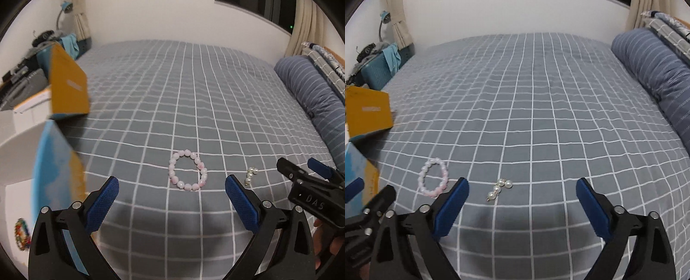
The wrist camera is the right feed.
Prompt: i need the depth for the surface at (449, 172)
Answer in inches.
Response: 8.7

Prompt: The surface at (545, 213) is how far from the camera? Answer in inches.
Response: 6.8

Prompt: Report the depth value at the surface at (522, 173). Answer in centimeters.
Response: 21.8

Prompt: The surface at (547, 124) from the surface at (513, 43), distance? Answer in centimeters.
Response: 61.8

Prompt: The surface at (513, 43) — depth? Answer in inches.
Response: 25.6

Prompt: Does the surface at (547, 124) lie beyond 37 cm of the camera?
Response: no

